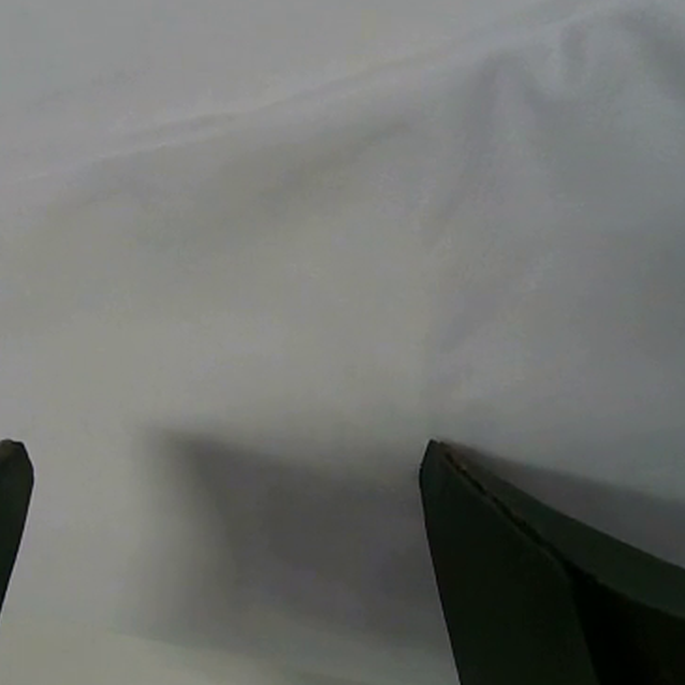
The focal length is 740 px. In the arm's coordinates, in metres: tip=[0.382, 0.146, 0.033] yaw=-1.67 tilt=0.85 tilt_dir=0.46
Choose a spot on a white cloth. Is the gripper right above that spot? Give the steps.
White cloth: pixel (553, 242)
Going straight down, the gripper lands at: (277, 437)
Error right in the image ≈ 0.056 m
Error up in the image ≈ 0.045 m
Image right, in the arm's axes = (cos(yaw), sin(yaw)) = (cos(-1.67), sin(-1.67)) = (-0.099, -0.995)
Image up, in the arm's axes = (-sin(yaw), cos(yaw)) = (0.995, -0.099)
Move = error right * image right + error up * image up = 0.056 * (-0.099, -0.995) + 0.045 * (0.995, -0.099) = (0.039, -0.060) m
Target = tip + move = (0.382, 0.146) + (0.039, -0.060) = (0.421, 0.086) m
Distance to move = sqrt(0.039^2 + (-0.060)^2) = 0.072 m
Lined up (within 0.02 m)? 0.072 >= 0.02, so no
